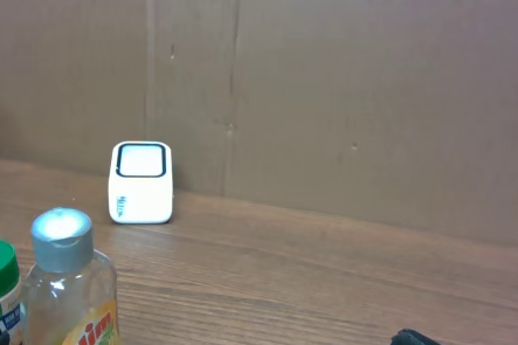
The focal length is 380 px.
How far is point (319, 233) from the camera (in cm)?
55.4
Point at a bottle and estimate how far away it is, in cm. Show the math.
Location: (73, 340)
Edge pixels: (24, 318), (116, 311)
Apparent span = √((116 − 24)² + (318 − 311)²) = 92 px
True span ≈ 5.2 cm
Depth = focal length × true span ÷ apparent span = 380 × 5.2 ÷ 92 = 21.5 cm
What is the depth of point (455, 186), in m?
0.55
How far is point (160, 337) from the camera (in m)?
0.35
